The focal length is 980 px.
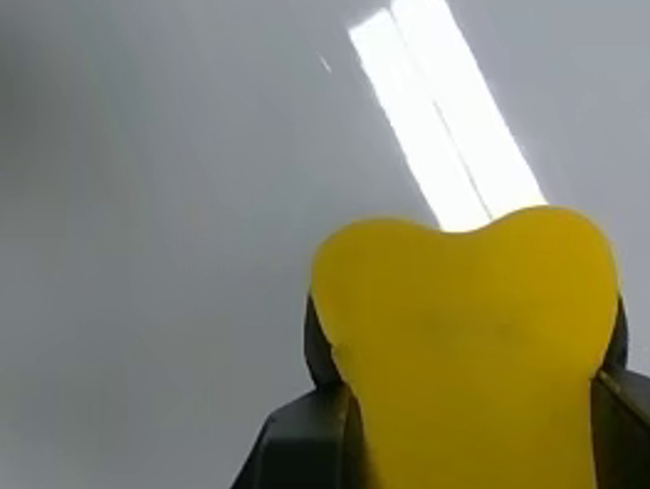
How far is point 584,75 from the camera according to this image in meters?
0.17

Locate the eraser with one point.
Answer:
(465, 361)

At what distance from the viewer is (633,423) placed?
80 mm

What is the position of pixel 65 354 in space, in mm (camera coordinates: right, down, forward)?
(-45, 19, 171)

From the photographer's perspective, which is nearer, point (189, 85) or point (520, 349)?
point (520, 349)

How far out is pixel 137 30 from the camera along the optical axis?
18.8 cm

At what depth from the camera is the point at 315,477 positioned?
0.247 feet

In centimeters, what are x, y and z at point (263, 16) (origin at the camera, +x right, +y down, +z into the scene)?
(-1.1, -4.2, 18.5)

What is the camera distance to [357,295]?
9.8 centimetres

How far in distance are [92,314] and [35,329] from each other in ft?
0.04

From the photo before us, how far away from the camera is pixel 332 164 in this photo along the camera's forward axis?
0.17 meters

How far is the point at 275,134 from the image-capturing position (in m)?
0.18

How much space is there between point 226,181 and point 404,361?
0.09 m

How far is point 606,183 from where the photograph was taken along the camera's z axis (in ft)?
0.54

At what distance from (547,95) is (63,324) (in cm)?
9.4
